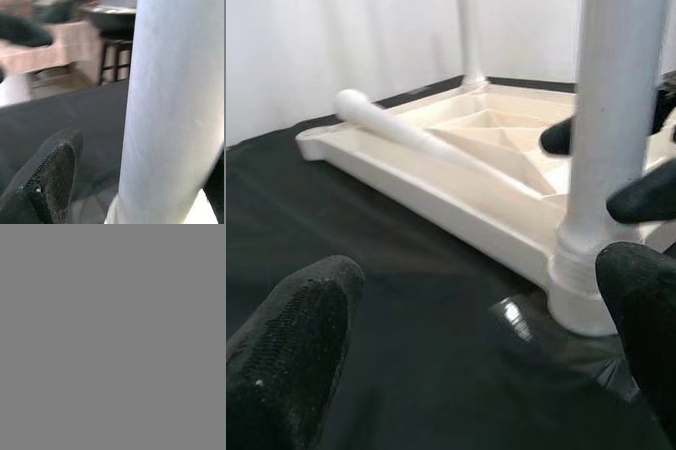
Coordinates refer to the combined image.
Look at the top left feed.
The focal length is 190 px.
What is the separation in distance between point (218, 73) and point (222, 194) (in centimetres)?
4.7

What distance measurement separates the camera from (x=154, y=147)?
60 mm

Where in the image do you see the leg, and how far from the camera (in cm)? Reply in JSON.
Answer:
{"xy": [180, 107], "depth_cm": 5.2}

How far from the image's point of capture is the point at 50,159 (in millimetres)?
70

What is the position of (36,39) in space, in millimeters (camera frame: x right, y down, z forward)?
(-79, -75, 198)

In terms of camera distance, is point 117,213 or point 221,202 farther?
point 117,213

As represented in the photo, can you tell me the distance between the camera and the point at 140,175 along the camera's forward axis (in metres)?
0.069

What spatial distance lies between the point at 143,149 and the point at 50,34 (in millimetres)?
186

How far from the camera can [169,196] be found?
0.069 meters

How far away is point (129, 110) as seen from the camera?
0.216 ft

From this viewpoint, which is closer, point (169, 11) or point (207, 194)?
point (169, 11)

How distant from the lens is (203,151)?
6.0 cm

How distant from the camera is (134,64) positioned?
0.059 metres

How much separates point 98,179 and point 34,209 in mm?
170

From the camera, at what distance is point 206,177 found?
0.230 feet

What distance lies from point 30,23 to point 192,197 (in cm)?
20.1

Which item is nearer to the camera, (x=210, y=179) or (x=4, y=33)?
(x=210, y=179)

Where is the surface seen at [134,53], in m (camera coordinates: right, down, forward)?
(0.007, -0.018, 0.059)
